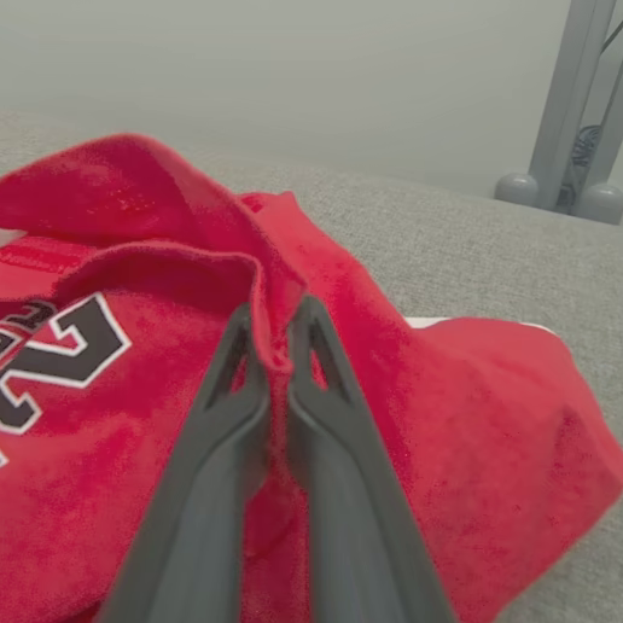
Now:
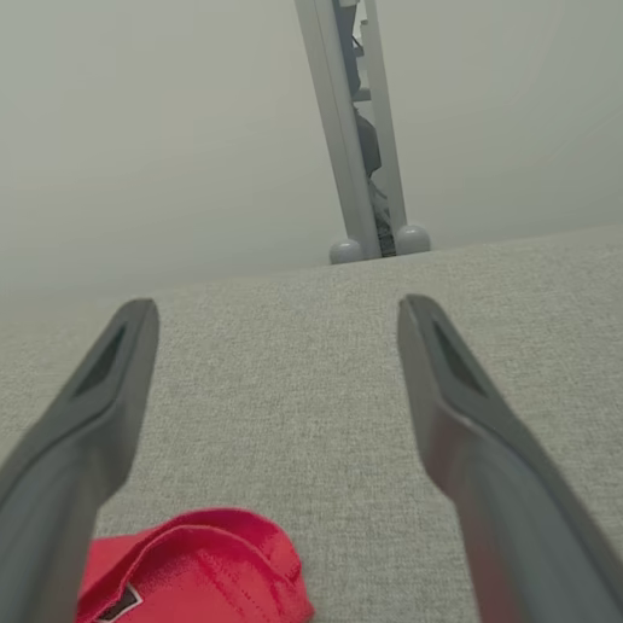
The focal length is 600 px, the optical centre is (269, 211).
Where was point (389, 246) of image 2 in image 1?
[568, 201]
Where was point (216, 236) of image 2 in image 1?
[370, 118]
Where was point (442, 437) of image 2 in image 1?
on the gripper
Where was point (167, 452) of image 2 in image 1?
hidden
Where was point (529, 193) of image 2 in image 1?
out of view
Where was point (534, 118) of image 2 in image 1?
out of view
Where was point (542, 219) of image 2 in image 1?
out of view
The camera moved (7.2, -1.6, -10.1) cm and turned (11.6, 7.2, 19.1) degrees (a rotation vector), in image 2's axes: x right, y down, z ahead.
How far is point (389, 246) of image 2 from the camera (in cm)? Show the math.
Match in image 1: (568, 201)
Lens distortion: small
With the camera's turn undone = (568, 201) rotated by (-11.6, -7.2, -19.1) degrees = (481, 238)
Parallax in x = 481 − 389 = 92 px
Pixels from centre = 481 − 269 = 212 px
Depth = (focal length × move right − pixels from centre × move ahead) / parallax = (600 × 7.2 − 212 × (-10.1)) / 92 = (4320 − (-2141.2)) / 92 = 6461.2 / 92 = 70.2 cm
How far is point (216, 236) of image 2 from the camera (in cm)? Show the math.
Match in image 1: (370, 118)
Lens distortion: small
With the camera's turn undone = (370, 118) rotated by (-11.6, -7.2, -19.1) degrees = (279, 224)
Parallax in x = 279 − 216 = 63 px
Pixels from centre = 279 − 269 = 10 px
Depth = (focal length × move right − pixels from centre × move ahead) / parallax = (600 × 7.2 − 10 × (-10.1)) / 63 = (4320 − (-101)) / 63 = 4421 / 63 = 70.2 cm
